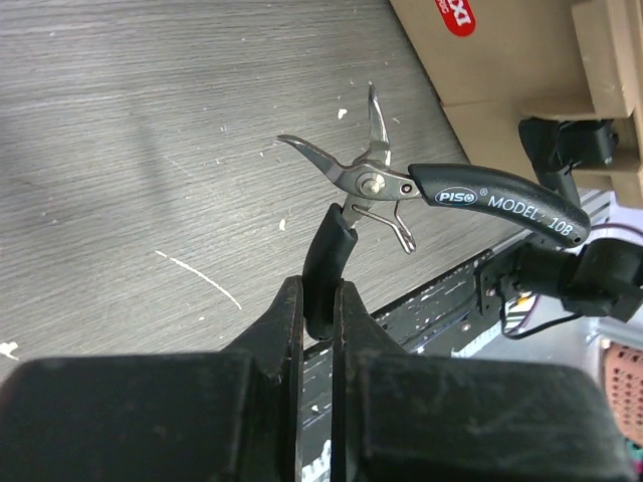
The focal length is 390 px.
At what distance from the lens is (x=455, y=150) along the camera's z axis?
0.422 metres

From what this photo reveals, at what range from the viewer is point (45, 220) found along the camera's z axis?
21.9cm

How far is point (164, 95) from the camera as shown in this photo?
0.244 meters

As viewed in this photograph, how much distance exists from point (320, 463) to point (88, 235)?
0.294 m

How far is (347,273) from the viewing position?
36.0cm

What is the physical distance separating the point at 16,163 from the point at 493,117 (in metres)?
0.352

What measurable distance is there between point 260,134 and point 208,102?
0.043 metres

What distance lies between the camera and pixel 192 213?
267 mm

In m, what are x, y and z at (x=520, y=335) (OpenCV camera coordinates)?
(0.270, 0.127, 0.530)

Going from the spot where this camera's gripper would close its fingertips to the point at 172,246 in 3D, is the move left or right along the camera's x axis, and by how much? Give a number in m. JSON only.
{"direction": "left", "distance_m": 0.098}

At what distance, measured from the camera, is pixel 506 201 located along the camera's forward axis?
109mm

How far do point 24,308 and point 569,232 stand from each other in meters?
0.266

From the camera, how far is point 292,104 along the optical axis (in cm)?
29.9

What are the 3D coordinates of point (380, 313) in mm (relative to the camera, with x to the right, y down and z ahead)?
(59, 72, 399)

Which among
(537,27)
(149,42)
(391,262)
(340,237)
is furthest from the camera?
(391,262)

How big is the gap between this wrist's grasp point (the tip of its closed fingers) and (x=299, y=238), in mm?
176

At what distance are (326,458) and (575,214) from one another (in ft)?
1.147

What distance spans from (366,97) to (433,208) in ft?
0.469

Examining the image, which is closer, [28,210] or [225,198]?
[28,210]

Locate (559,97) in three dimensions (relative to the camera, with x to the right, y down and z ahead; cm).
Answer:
(17.4, -10.6, 28.6)

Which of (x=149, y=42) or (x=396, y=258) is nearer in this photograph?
(x=149, y=42)

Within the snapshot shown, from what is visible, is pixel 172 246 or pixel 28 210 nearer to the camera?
pixel 28 210

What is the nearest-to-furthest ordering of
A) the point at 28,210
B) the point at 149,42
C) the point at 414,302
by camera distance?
the point at 28,210
the point at 149,42
the point at 414,302

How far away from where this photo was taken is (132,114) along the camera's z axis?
236 mm

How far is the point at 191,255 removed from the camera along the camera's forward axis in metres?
0.272

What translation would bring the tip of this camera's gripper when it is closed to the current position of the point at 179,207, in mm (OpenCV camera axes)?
(-93, -40, 112)

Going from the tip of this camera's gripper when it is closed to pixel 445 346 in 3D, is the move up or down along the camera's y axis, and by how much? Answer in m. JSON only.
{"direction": "down", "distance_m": 0.108}
